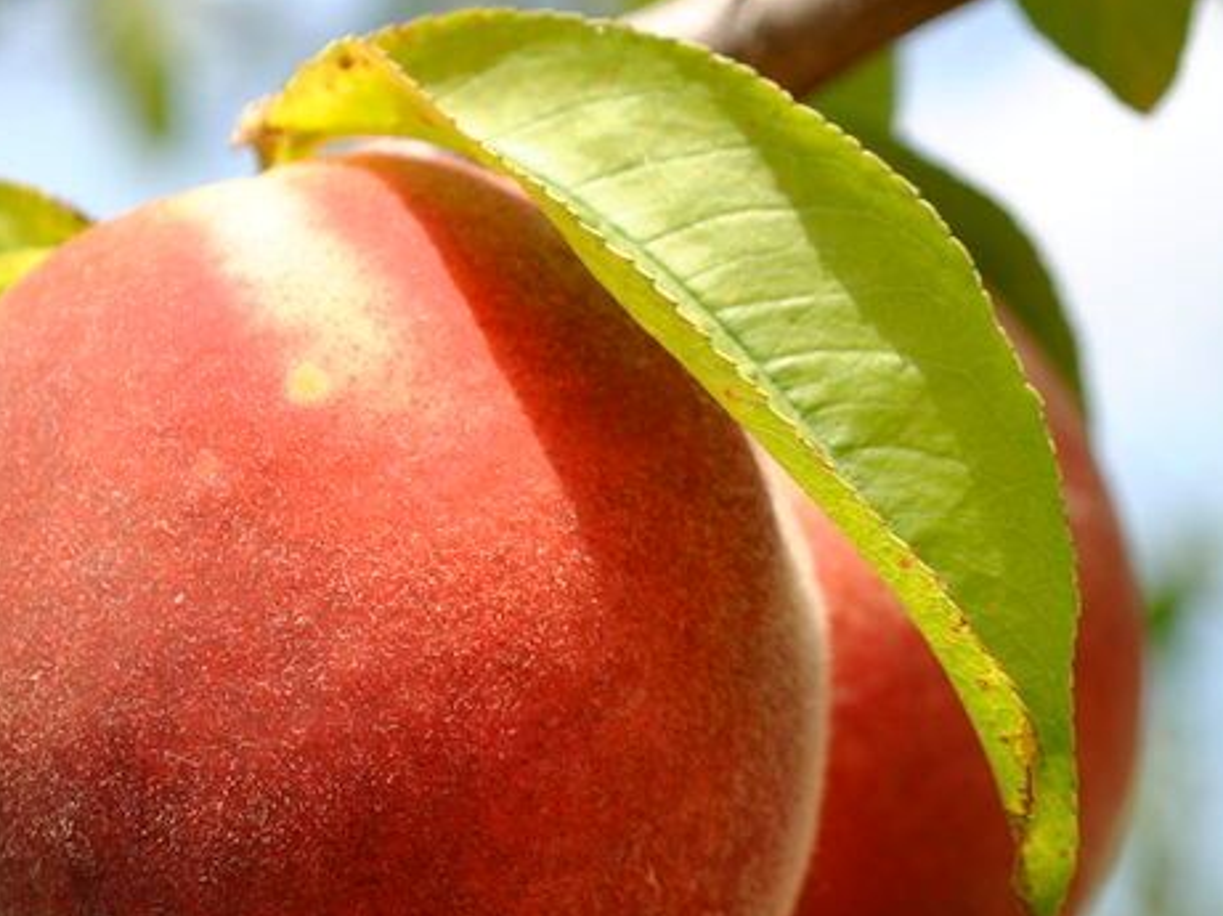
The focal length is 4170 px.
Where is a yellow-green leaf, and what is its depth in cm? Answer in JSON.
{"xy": [781, 330], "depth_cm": 29.7}
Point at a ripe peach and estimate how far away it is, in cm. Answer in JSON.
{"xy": [330, 710], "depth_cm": 28.8}
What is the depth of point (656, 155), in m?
0.306
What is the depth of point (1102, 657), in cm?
37.6
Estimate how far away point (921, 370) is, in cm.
29.6
